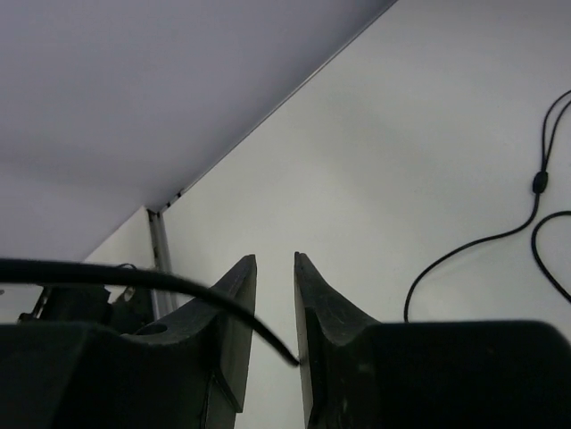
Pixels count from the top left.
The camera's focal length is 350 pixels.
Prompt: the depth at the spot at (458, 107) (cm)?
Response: 39.8 centimetres

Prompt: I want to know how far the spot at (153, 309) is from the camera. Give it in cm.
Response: 52.3 centimetres

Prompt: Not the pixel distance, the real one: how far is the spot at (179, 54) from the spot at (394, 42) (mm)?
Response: 341 millimetres

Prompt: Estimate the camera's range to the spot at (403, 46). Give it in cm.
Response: 50.9 centimetres

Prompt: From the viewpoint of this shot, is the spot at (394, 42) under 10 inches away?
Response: no

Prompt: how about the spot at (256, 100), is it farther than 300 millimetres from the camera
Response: yes

